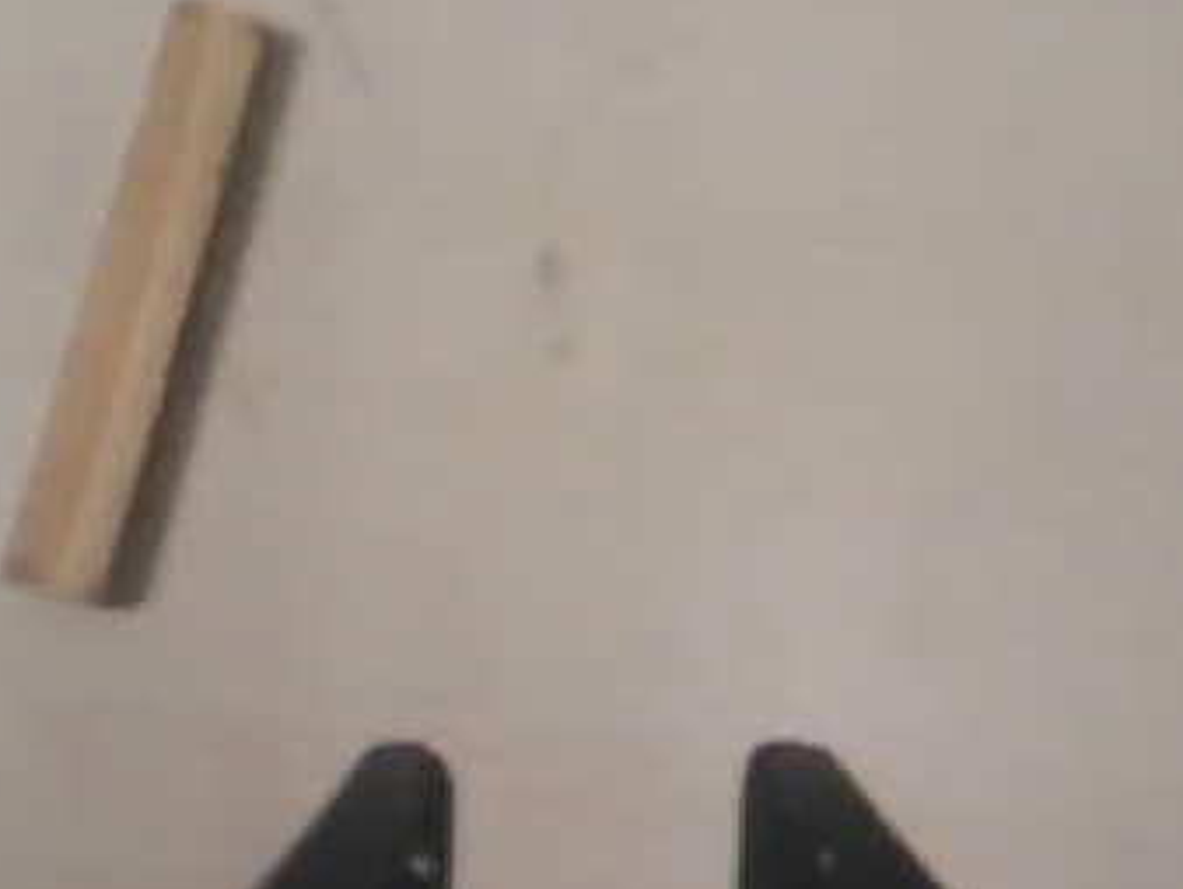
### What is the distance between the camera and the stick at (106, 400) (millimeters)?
293 mm.

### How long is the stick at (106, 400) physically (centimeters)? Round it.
11 cm.

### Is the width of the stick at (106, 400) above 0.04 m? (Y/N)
N.

